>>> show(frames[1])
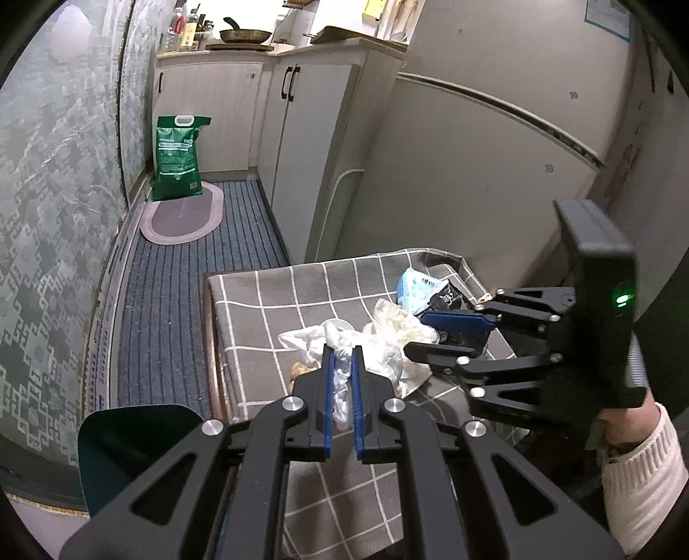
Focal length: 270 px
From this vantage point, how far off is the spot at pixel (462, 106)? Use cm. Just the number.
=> 28.4
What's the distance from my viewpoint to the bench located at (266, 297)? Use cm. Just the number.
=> 22.3
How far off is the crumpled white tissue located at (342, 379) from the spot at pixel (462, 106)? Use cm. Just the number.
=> 38.1
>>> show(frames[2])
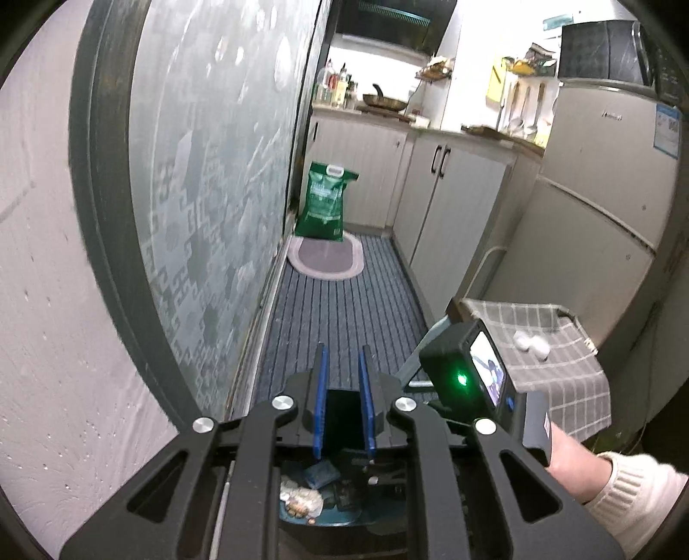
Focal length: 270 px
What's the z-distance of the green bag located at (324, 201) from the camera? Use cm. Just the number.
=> 138.2
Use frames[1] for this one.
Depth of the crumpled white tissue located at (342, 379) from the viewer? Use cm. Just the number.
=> 11.9
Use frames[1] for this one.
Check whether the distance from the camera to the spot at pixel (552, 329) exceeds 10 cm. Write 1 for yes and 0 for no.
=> 1
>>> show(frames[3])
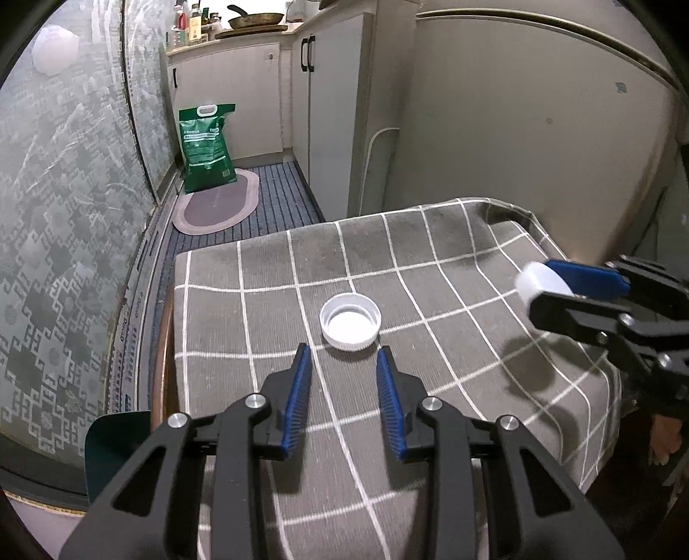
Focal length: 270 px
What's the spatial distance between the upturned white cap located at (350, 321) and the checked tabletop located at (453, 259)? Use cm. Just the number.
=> 9.3
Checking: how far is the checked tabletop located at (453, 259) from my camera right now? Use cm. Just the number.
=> 18.0
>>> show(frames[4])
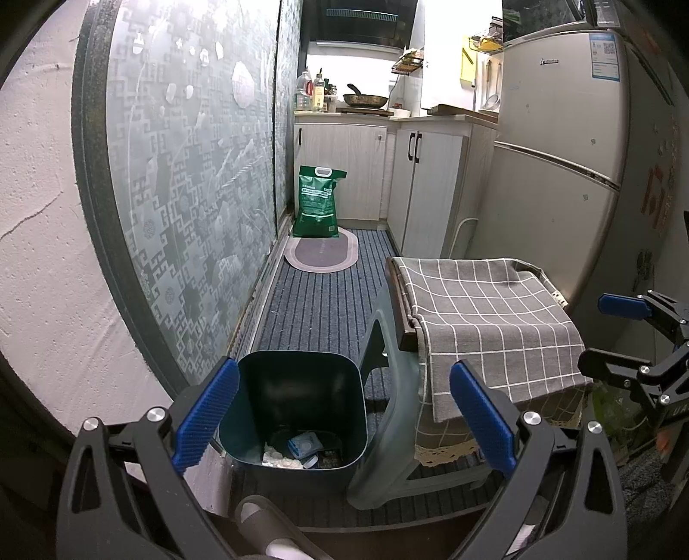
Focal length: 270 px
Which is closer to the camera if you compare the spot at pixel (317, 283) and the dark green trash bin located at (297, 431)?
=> dark green trash bin located at (297, 431)
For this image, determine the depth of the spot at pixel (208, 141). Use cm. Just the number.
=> 43.7
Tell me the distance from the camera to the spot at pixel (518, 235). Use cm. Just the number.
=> 48.7
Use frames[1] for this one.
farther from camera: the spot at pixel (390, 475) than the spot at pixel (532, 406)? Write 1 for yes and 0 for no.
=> 1
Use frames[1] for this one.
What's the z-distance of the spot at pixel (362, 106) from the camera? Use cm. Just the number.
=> 45.9
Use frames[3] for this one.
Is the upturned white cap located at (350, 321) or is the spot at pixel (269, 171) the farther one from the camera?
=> spot at pixel (269, 171)
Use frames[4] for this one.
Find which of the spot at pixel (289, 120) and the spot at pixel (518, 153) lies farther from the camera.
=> spot at pixel (289, 120)
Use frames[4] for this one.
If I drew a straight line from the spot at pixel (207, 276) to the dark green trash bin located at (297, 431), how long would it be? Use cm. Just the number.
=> 42.8
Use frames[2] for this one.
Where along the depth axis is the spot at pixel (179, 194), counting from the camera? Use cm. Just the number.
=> 21.5
